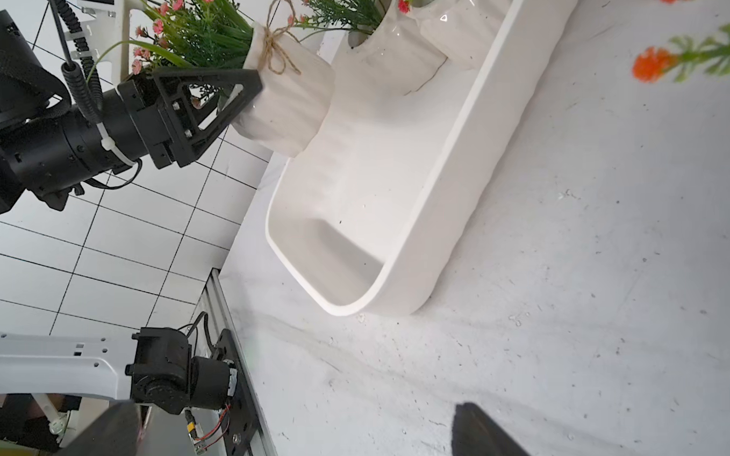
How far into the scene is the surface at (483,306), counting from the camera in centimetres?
27.8 centimetres.
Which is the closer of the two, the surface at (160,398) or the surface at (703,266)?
The surface at (703,266).
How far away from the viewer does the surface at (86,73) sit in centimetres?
23.2 centimetres.
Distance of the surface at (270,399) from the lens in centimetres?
43.8 centimetres.
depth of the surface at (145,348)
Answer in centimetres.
42.1 centimetres.
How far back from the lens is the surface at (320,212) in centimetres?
47.1 centimetres.
